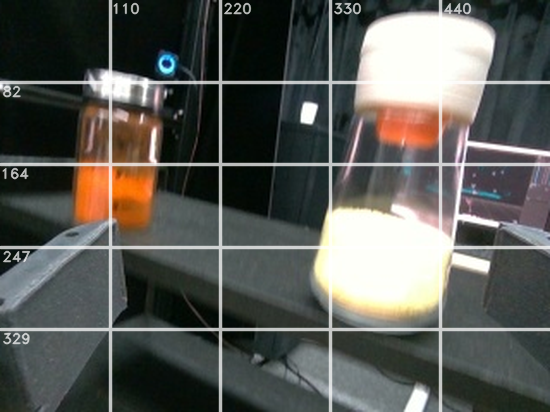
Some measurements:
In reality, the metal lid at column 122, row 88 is 1.7cm wide.
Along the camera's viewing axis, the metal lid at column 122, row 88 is 23.4cm out.
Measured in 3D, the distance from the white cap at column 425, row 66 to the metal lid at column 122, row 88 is 17.7cm.
